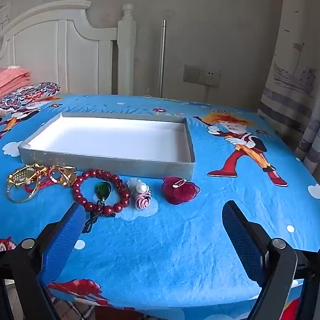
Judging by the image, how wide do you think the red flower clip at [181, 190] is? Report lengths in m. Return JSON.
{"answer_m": 0.046}

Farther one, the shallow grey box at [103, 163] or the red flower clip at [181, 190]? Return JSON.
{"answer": "shallow grey box"}

